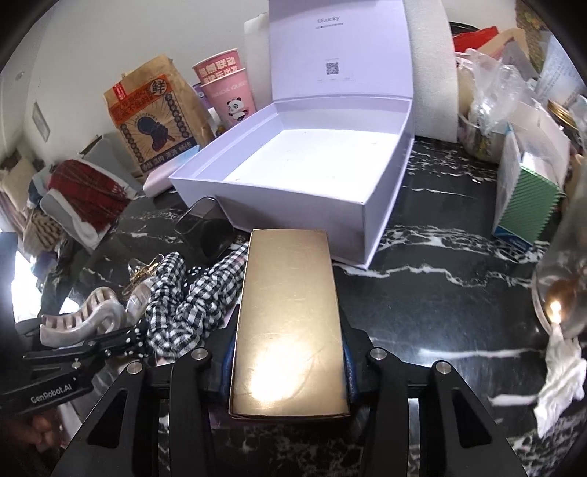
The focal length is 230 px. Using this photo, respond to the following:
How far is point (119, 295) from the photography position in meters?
0.216

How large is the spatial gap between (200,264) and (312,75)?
304 mm

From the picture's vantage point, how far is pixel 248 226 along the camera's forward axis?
0.678 feet

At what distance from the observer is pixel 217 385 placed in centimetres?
6.5

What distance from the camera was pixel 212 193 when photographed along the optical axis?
0.196 m

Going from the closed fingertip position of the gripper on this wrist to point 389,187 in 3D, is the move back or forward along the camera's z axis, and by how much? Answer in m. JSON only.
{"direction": "forward", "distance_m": 0.028}

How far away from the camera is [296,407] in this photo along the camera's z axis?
0.218 feet

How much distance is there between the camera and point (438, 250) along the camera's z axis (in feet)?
0.480

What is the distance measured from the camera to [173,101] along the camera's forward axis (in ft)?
0.990

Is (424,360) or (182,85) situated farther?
(182,85)

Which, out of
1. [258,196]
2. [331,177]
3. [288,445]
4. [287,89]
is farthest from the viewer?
[287,89]

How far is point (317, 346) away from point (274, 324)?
0.020 m

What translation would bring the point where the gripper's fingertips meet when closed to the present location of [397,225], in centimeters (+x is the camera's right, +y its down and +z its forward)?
(8.8, -5.7, 4.3)

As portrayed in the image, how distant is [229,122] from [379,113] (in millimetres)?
264

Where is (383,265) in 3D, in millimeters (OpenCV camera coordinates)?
(68, 11, 154)

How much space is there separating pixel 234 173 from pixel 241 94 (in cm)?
16.7

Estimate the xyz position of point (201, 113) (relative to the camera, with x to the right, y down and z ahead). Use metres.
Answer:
(-0.185, -0.288, 0.388)

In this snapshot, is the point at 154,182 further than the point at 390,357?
Yes

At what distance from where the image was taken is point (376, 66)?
0.675ft

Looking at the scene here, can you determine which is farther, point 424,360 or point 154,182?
point 154,182

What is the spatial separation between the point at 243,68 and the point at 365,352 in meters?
0.451

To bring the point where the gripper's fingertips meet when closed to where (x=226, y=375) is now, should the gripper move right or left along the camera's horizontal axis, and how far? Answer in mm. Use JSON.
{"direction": "left", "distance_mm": 25}

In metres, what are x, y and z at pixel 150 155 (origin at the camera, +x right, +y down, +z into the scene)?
(-0.281, -0.193, 0.365)

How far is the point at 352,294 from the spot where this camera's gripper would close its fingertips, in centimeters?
4.6

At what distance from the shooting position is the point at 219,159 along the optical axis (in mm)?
278

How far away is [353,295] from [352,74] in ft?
0.939

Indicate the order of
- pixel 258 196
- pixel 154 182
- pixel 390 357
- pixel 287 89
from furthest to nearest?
pixel 154 182 > pixel 287 89 > pixel 258 196 > pixel 390 357
